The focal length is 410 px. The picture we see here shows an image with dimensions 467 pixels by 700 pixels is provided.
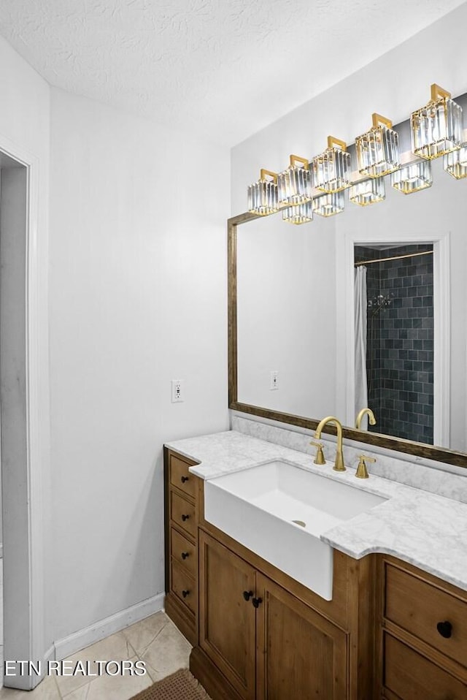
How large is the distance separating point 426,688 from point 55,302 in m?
1.87

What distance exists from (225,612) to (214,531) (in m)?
0.30

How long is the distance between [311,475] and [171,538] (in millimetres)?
900

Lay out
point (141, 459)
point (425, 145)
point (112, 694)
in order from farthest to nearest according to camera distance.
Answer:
point (141, 459), point (112, 694), point (425, 145)

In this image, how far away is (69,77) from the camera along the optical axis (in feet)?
5.79

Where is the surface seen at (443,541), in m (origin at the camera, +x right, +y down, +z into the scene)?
(0.58, 0.53, 1.13)

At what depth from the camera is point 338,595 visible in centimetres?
115

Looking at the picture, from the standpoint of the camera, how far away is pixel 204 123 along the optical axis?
7.11 ft

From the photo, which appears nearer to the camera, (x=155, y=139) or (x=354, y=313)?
(x=354, y=313)

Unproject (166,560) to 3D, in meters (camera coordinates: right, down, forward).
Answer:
(-0.36, 1.13, 2.20)

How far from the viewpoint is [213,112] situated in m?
2.05

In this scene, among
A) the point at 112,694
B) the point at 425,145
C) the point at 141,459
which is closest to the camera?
the point at 425,145

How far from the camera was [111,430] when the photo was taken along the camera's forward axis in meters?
2.04

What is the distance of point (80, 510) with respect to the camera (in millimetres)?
1943

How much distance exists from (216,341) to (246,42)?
4.69 ft

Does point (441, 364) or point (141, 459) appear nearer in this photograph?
point (441, 364)

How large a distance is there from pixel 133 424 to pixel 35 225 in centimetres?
104

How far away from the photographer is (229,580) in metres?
1.59

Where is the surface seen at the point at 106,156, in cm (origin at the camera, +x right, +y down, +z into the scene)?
(-62, -95, 199)

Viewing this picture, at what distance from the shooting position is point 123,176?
80.7 inches

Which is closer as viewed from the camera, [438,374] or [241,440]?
[438,374]

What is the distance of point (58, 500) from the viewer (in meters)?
1.88

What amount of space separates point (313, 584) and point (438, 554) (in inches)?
14.6
